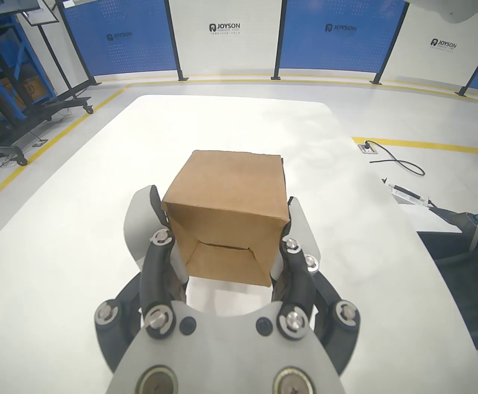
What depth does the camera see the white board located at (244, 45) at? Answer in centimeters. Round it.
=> 230
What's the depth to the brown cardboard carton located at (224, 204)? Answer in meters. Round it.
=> 0.11
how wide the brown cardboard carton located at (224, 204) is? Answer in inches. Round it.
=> 3
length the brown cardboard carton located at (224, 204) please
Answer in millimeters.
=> 106
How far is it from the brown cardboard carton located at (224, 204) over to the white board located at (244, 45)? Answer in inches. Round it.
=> 119
